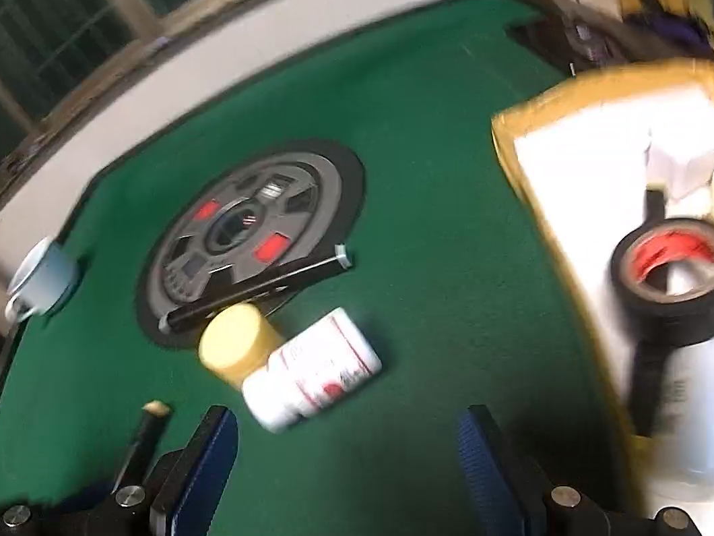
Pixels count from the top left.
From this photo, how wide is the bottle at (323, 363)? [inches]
Something like 1.4in.
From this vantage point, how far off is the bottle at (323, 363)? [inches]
That's 7.0in.
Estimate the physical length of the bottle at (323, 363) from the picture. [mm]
Approximately 63mm.
